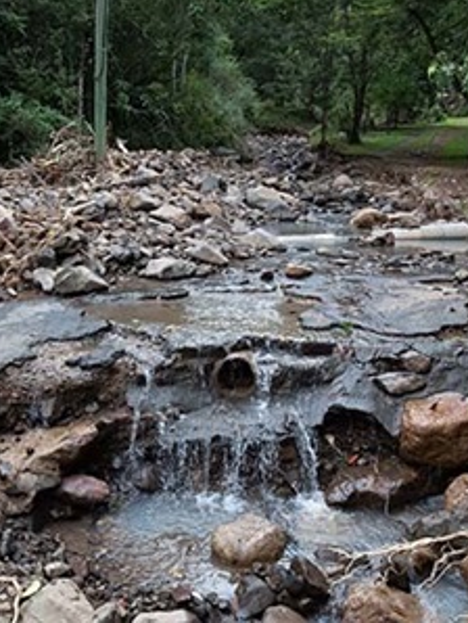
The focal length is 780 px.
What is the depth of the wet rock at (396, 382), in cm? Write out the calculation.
Endpoints: (373, 381), (426, 381)
Real size ~ 30.0 cm
Size in the image = 426 - 373 = 53 px
Distance from the camera = focal length * real size / size in the image = 780 * 30.0 / 53 = 441.5 cm
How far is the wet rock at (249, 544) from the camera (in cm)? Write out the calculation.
Endpoints: (210, 551), (288, 534)
Real size ~ 35.4 cm
Size in the image = sqrt((288 - 210)**2 + (551 - 534)**2) = 80 px
Distance from the camera = focal length * real size / size in the image = 780 * 35.4 / 80 = 345.1 cm
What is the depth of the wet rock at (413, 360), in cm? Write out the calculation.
Endpoints: (398, 357), (432, 365)
Real size ~ 20.3 cm
Size in the image = sqrt((432 - 398)**2 + (365 - 357)**2) = 35 px
Distance from the camera = focal length * real size / size in the image = 780 * 20.3 / 35 = 452.4 cm
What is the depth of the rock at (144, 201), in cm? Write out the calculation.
Endpoints: (128, 200), (161, 202)
Real size ~ 34.2 cm
Size in the image = sqrt((161 - 128)**2 + (202 - 200)**2) = 33 px
Distance from the camera = focal length * real size / size in the image = 780 * 34.2 / 33 = 808.4 cm
